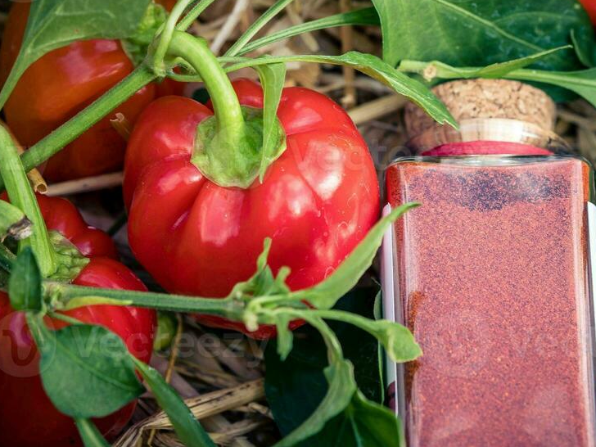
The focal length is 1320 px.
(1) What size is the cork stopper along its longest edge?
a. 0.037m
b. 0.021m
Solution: a.
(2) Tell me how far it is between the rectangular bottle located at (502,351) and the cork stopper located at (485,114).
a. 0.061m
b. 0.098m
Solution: a.
